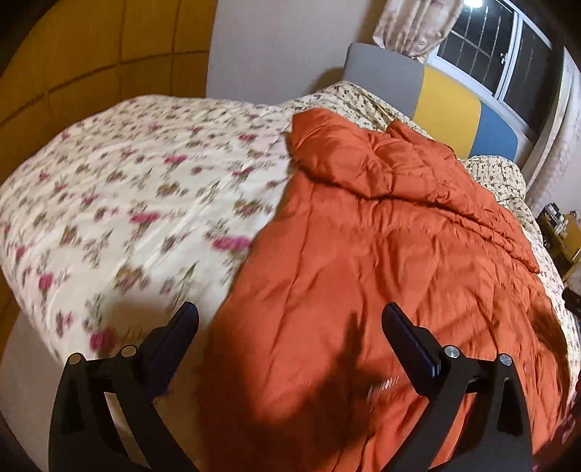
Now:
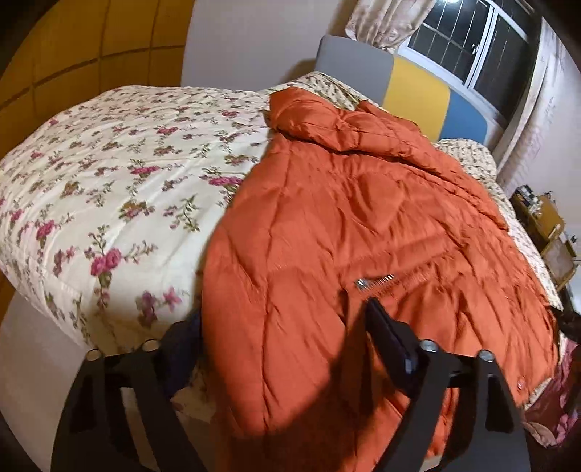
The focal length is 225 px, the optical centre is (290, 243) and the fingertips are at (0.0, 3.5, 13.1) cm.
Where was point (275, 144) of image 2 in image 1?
[294, 189]
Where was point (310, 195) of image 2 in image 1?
[329, 271]
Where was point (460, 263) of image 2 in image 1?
[486, 348]
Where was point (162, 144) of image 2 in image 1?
[168, 180]
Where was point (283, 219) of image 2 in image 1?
[296, 312]
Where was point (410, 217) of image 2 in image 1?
[441, 292]
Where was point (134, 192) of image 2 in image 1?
[131, 253]
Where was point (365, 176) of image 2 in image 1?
[396, 233]
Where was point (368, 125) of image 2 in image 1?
[401, 160]
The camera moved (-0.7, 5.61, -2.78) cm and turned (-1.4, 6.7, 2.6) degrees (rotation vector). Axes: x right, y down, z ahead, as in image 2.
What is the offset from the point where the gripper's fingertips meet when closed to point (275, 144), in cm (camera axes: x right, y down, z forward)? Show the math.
Match in image 1: (294, 189)
Lens distortion: too large to triangulate
Estimated depth ≈ 22.9 cm
Right of the camera ≈ -1.6 cm
Down from the camera ≈ -10.8 cm
Offset = (right, down, depth) − fingertips = (-1.6, -10.8, 22.9) − (0.0, 3.5, 13.1) = (-1.6, -14.3, 9.8) cm
If I closed now, would that point be between the fingertips? no
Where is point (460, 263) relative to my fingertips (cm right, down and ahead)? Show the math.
Match in image 1: (486, 348)
Lens distortion: too large to triangulate
Estimated depth ≈ 15.9 cm
Right of the camera ≈ 15.3 cm
Down from the camera ≈ 1.8 cm
Offset = (right, down, depth) − fingertips = (15.3, 1.8, 15.9) − (0.0, 3.5, 13.1) = (15.3, -1.7, 2.8) cm
If I closed now, would that point be between the fingertips? no
